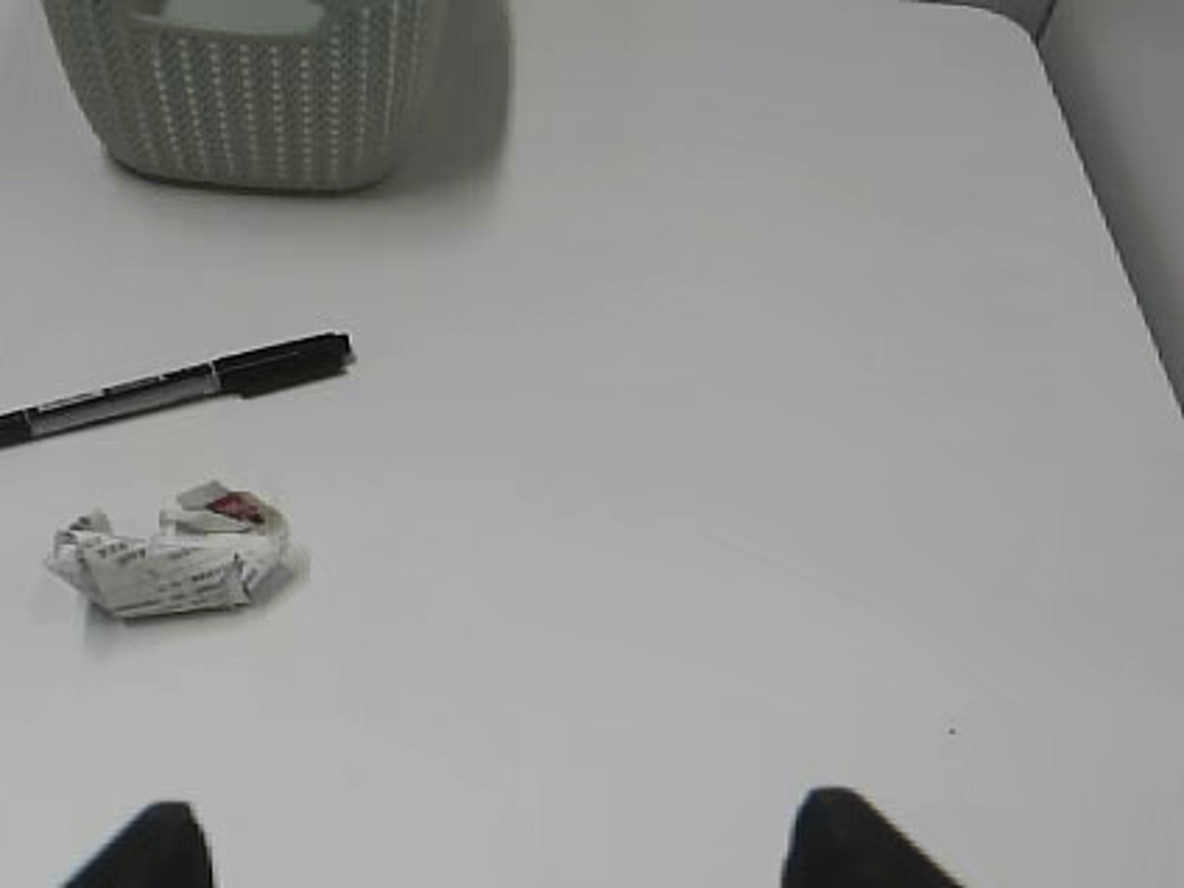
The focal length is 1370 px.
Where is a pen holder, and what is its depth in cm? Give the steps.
Location: (266, 96)
Edge pixels: (76, 96), (425, 96)
Size in the image = 425 - 76 = 349 px
Actual size ~ 12.7 cm
Distance from the camera = focal length * actual size / size in the image = 1370 * 12.7 / 349 = 49.9 cm
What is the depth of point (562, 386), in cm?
48.6
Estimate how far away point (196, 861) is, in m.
0.109
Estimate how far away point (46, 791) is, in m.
0.373
